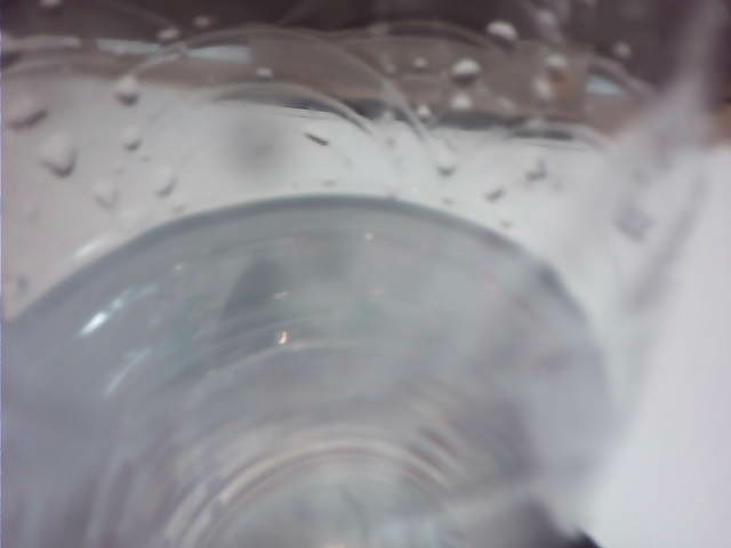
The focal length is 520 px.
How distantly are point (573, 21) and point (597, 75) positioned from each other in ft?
0.176

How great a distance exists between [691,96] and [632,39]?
0.078 meters

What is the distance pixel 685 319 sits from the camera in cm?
24.0

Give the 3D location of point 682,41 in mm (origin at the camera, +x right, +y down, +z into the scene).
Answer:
(270, -201, 452)

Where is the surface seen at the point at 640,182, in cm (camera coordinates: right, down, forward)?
(18.2, -6.1, 35.5)

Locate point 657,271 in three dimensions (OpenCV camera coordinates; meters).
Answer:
(0.148, -0.001, 0.271)

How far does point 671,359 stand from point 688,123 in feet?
1.001

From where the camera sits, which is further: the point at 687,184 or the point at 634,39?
the point at 634,39

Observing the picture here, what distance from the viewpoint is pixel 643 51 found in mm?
466

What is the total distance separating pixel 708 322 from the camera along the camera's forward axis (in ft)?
0.781

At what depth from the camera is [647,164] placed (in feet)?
1.238

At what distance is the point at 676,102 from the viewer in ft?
1.586

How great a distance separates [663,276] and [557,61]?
0.285 meters

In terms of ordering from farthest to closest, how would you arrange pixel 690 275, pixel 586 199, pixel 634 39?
pixel 634 39 > pixel 586 199 > pixel 690 275

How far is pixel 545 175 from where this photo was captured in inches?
14.64

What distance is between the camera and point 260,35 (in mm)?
561

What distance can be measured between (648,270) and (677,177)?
4.99 inches

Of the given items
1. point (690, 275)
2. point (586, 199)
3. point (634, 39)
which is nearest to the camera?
point (690, 275)

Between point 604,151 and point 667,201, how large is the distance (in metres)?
0.085

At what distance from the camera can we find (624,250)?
0.289 meters

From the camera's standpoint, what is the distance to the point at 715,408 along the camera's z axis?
19.9 cm

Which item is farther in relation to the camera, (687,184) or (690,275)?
(687,184)
